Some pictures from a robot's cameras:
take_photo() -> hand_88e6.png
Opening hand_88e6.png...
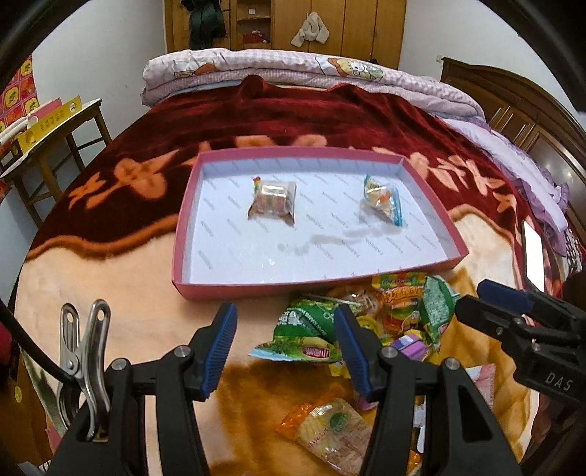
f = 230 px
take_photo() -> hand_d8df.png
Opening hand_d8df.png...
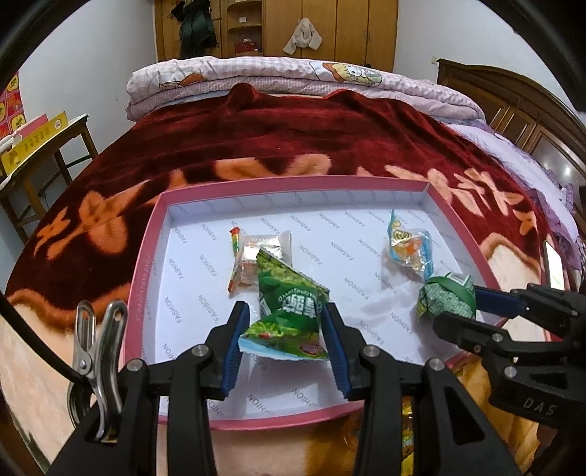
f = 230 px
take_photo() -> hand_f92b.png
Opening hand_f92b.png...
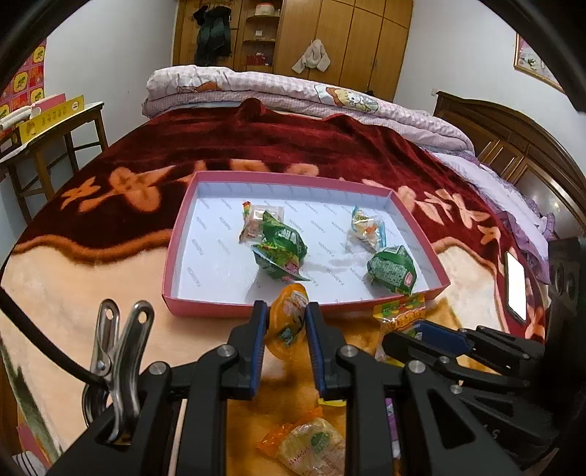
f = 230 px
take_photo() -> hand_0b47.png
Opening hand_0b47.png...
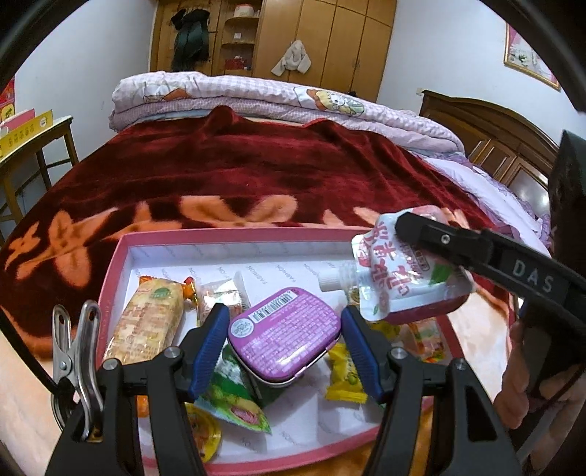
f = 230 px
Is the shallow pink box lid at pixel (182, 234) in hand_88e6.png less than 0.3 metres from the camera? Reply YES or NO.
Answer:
YES
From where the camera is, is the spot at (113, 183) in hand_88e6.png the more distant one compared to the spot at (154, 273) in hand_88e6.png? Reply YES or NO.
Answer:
YES
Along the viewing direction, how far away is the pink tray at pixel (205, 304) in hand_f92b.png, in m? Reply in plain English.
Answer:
I'd say 0.145 metres.
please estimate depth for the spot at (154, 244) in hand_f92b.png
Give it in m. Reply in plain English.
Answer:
Depth: 0.209 metres.
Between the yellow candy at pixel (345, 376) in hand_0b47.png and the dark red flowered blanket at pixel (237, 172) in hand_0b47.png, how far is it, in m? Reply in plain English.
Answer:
I get 0.321 metres.
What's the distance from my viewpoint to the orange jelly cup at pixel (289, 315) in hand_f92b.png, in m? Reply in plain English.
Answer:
The orange jelly cup at pixel (289, 315) in hand_f92b.png sits about 0.108 metres away.
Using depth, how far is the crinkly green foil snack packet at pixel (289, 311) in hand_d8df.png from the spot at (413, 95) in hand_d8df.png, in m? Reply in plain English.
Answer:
1.212 metres or so.
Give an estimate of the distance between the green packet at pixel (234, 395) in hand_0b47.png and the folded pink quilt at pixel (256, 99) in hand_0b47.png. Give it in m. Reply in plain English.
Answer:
It comes to 0.941 metres.
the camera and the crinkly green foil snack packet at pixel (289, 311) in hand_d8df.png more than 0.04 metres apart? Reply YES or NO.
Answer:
YES
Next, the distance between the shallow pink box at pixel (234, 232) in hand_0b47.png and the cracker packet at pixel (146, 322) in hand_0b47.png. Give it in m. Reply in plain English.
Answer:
I'd say 0.105 metres.
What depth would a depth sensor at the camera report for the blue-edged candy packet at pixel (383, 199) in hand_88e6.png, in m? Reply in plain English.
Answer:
The depth is 0.235 metres.
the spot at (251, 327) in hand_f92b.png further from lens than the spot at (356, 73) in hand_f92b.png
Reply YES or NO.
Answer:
NO
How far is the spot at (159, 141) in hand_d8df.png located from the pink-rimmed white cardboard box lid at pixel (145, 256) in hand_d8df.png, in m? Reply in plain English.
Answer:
roughly 0.357 metres
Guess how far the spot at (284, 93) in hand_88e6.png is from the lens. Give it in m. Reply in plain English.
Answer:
Estimated at 0.597 metres.
